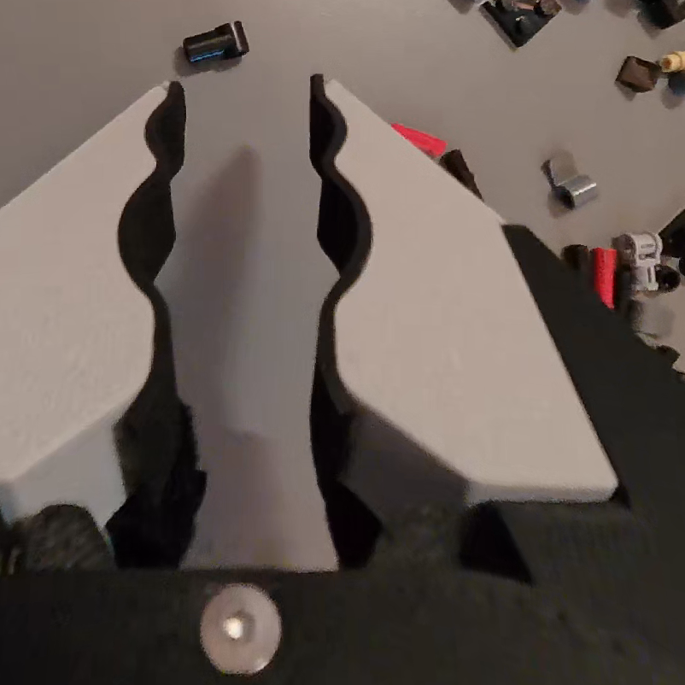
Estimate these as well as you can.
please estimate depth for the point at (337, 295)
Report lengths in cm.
8.7 centimetres.
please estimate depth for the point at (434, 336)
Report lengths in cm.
8.2 centimetres.
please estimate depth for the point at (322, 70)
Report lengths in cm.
17.1 centimetres.
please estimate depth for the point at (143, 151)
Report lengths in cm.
10.0 centimetres.
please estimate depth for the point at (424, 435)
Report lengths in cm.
7.4 centimetres.
